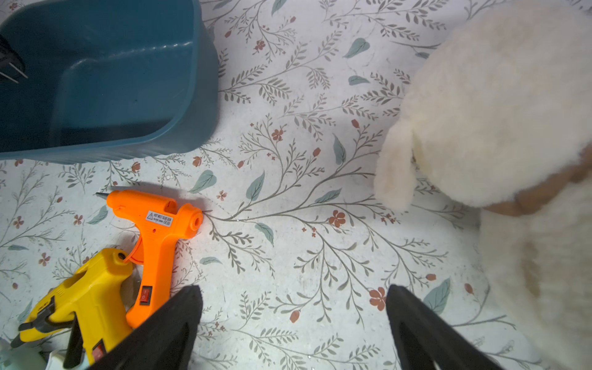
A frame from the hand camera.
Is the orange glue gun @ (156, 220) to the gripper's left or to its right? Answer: left
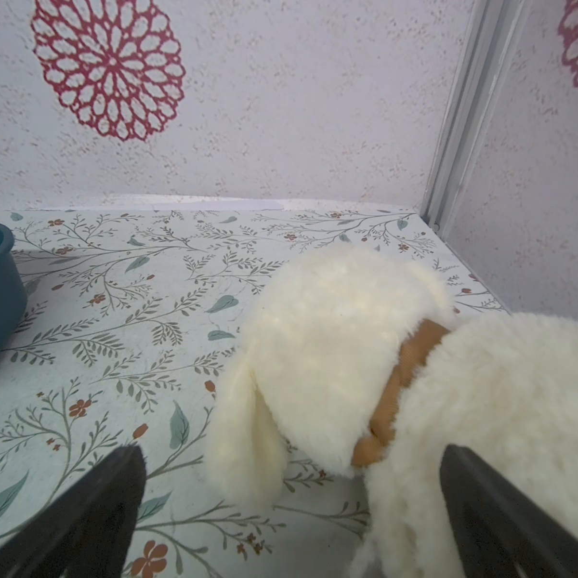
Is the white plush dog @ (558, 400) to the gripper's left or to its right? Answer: right
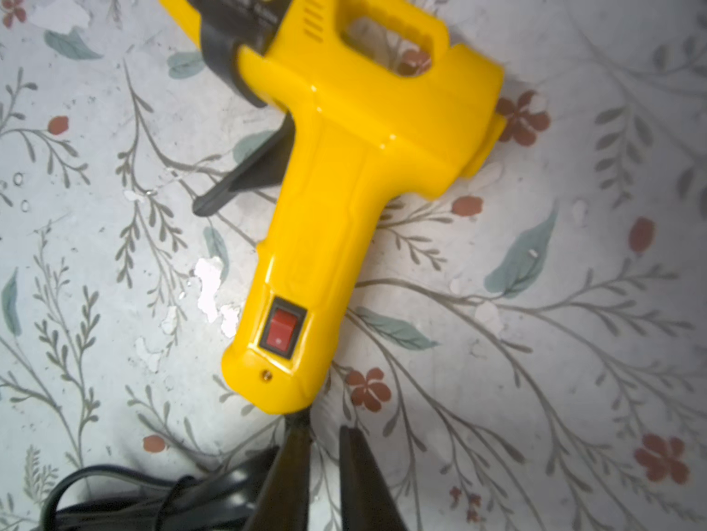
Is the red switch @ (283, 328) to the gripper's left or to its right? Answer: left
